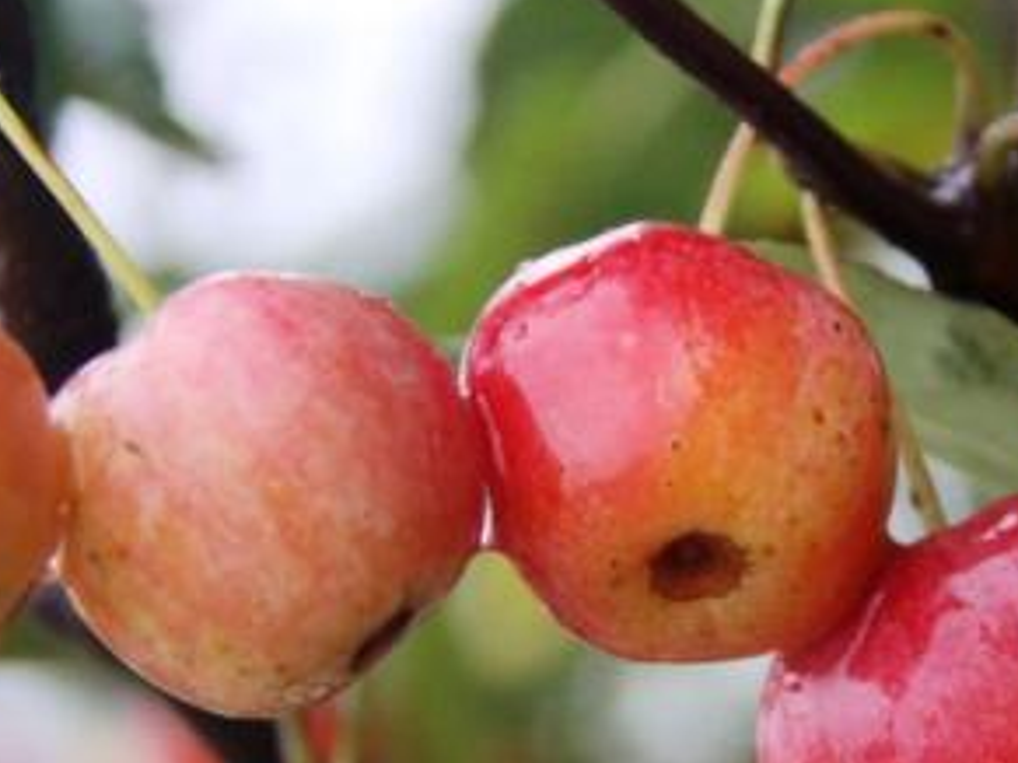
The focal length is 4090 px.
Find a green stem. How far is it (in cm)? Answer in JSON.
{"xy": [12, 120], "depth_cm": 19.7}
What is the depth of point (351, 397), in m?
0.19
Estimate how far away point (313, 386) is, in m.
0.19
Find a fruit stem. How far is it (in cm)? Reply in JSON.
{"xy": [820, 211], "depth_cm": 21.2}
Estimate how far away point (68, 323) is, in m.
0.21
